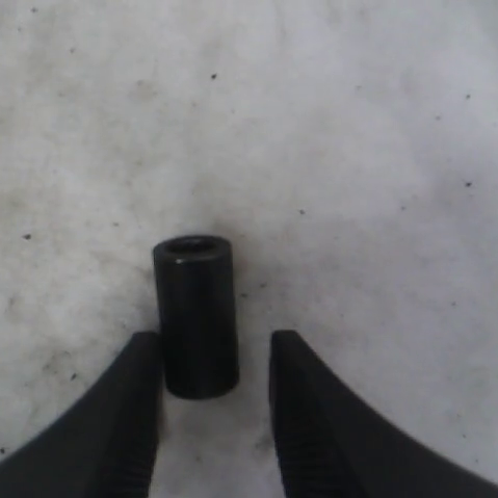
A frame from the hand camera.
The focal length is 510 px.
The estimated width of the black sleeve near (194, 315) is 1.7 centimetres.
Based on the photo, the length of the black sleeve near (194, 315) is estimated at 3.7 centimetres.
The black sleeve near (194, 315) has a depth from the camera of 11.0 centimetres.
